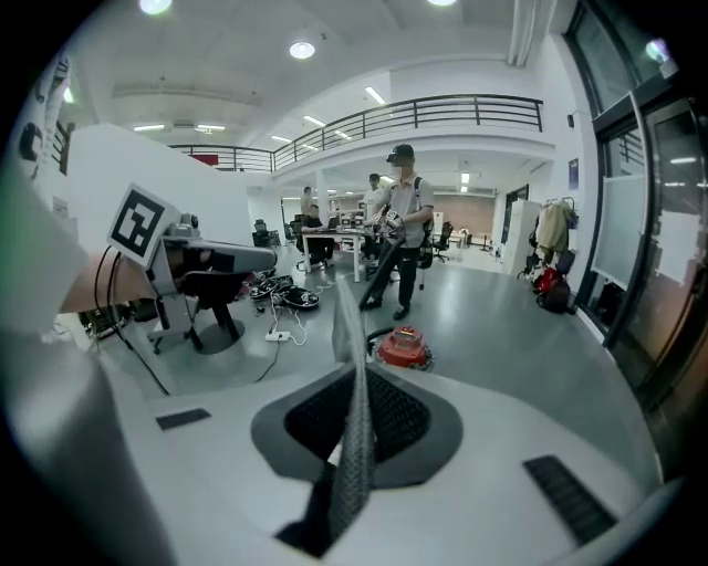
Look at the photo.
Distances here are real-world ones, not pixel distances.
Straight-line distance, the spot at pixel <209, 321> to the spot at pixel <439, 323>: 8.9 ft.
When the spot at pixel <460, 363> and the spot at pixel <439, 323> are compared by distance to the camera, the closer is the spot at pixel <460, 363>.
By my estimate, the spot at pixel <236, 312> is 6.2 ft from the camera.
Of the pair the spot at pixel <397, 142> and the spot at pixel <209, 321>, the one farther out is the spot at pixel <397, 142>.
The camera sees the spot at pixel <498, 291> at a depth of 7.4 ft.
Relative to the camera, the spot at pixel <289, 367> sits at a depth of 3.8 ft.
